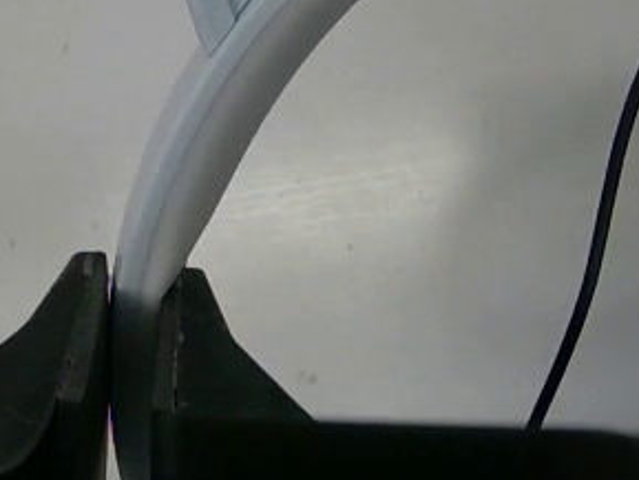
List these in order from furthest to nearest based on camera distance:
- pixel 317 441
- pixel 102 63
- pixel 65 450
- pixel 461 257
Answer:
1. pixel 102 63
2. pixel 461 257
3. pixel 65 450
4. pixel 317 441

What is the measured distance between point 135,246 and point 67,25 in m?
0.353

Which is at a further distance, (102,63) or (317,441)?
(102,63)

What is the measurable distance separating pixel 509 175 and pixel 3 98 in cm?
26.4

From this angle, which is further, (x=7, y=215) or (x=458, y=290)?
(x=7, y=215)

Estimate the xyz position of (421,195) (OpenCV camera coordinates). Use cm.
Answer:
(4.4, -2.0, 40.4)

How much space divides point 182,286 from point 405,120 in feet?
0.955

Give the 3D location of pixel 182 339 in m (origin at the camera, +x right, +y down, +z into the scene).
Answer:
(-0.017, 0.012, 0.104)

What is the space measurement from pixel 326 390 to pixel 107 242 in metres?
0.133

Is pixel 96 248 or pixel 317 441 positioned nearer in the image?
pixel 317 441

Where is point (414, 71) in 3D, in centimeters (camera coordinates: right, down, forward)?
(4.2, -7.7, 40.3)

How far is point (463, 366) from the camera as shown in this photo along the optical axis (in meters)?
0.401

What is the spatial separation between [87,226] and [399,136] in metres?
0.165

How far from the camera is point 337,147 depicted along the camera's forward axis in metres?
0.412

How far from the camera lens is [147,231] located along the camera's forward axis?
0.125 metres

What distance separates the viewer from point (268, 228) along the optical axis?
0.420 meters

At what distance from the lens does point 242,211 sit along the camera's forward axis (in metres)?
0.423

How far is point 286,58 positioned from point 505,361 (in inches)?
11.61

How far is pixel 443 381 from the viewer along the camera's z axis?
0.403m

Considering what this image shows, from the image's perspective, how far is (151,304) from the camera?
0.402 ft

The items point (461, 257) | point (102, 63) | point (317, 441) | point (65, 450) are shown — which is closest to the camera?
point (317, 441)

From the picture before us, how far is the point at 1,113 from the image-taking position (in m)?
0.452

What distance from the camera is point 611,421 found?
38.9 cm
